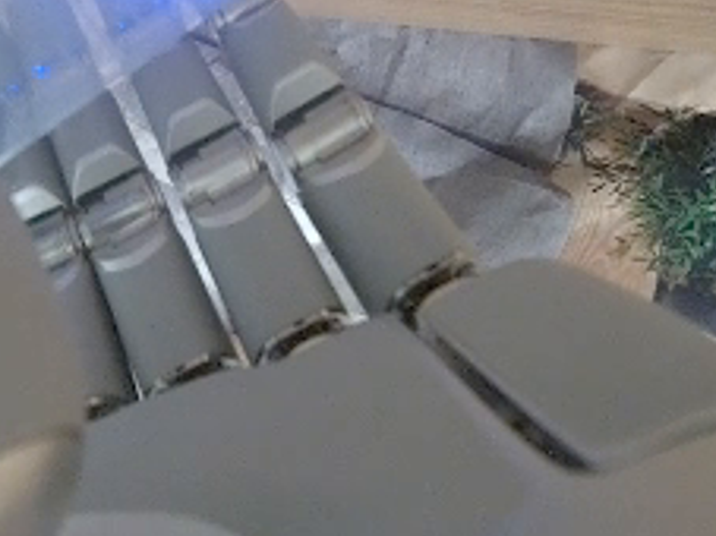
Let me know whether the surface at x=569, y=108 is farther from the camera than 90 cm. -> no
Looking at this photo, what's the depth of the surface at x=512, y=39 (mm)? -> 524 mm from the camera.
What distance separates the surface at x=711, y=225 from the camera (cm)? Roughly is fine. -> The surface at x=711, y=225 sits about 48 cm away.
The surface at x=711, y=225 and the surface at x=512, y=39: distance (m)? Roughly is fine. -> Just about 0.16 m.
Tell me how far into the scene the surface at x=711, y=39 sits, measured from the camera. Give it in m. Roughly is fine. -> 0.47 m or so.
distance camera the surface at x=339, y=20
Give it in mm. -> Close to 543 mm.
